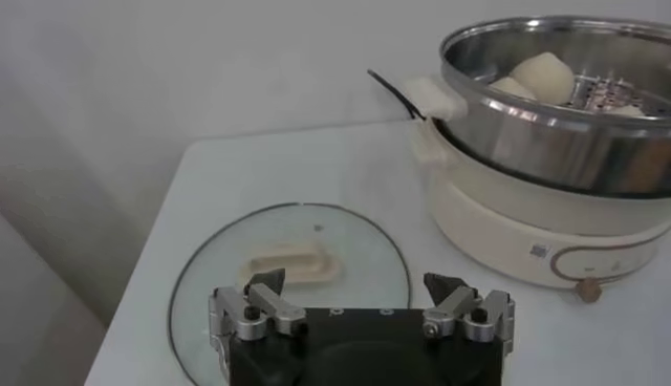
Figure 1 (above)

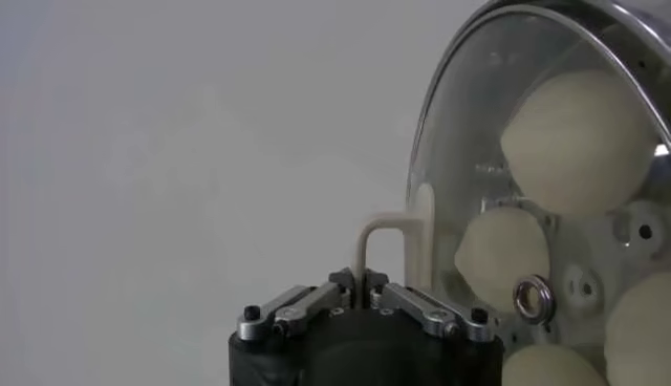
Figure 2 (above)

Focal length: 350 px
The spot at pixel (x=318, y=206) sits 474 millimeters from the camera.
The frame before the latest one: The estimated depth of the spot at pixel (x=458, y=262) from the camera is 433 millimeters.
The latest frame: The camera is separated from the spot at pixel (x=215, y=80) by 466 millimeters.
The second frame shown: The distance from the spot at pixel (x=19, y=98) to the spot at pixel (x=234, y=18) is 311 millimeters.
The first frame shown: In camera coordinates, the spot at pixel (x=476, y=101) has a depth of 325 millimeters.
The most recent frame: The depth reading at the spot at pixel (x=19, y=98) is 463 millimeters.
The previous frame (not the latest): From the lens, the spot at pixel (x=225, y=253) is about 450 millimeters away.
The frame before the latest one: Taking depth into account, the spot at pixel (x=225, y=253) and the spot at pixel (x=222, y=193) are 129 millimeters apart.
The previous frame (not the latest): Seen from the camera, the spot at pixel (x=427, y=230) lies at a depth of 476 millimeters.
